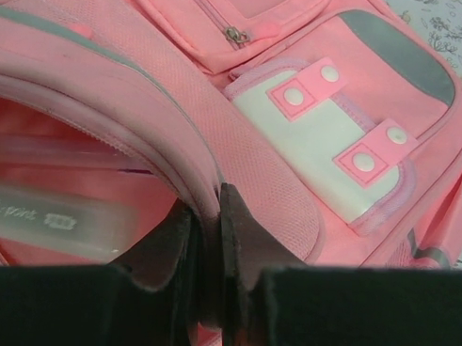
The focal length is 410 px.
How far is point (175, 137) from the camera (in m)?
0.122
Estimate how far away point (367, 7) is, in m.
0.327
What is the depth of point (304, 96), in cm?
26.1
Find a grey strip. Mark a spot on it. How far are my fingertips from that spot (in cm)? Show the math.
Where the fingertips would meet: at (210, 193), depth ~ 14.9 cm
Grey strip: at (395, 48), depth ~ 29.8 cm
Forward = object depth - fingertip depth = 29.8 - 14.9 = 14.9 cm
Right of the fingertips ~ 13.5 cm
Down from the fingertips ~ -8.8 cm
Total distance = sqrt(forward**2 + right**2 + down**2) = sqrt(14.9**2 + 13.5**2 + (-8.8)**2) = 21.9 cm
